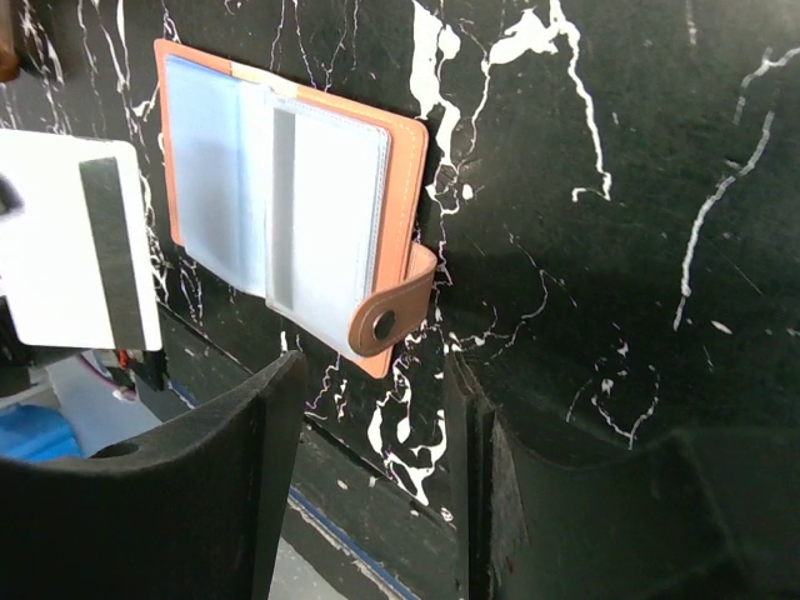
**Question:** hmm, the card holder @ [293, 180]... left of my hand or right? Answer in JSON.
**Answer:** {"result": "left"}

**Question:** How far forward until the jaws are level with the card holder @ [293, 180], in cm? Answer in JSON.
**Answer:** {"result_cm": 7.7}

